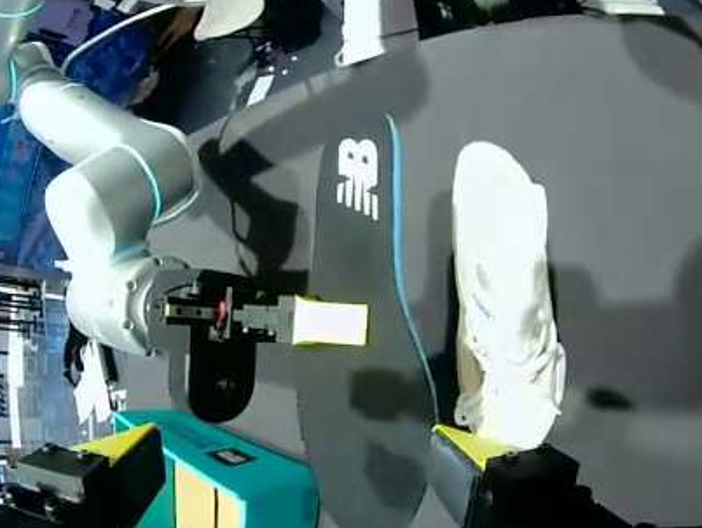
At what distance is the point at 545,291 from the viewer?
0.266 meters

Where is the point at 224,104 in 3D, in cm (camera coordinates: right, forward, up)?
(-77.2, 210.1, 103.4)

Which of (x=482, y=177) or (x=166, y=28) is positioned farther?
(x=166, y=28)

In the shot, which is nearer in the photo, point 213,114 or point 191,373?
point 191,373

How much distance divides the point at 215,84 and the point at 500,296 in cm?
256.3

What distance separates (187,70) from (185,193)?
9.566 ft

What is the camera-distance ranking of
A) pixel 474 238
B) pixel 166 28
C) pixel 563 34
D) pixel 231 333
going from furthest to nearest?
pixel 166 28 > pixel 563 34 > pixel 474 238 > pixel 231 333

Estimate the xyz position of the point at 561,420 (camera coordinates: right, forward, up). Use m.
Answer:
(0.216, 0.303, -0.148)

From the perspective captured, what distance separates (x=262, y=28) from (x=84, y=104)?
6.520 feet

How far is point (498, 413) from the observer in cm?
28.4

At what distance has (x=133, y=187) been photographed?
1.017 feet

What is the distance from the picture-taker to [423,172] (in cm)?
44.5

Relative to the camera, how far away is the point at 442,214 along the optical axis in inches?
16.57

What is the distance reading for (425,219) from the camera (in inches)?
17.02

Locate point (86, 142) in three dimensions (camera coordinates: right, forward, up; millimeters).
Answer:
(-298, 331, 150)

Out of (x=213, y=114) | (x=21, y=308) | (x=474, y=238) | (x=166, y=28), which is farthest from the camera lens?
(x=21, y=308)

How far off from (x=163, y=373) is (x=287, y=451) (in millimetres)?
371

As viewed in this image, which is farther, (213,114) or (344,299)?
(213,114)

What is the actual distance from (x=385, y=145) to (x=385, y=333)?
0.108 m

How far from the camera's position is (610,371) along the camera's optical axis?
0.287 metres

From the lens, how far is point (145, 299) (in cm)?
27.4

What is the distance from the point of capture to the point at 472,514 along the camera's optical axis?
74mm

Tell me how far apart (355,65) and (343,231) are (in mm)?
438
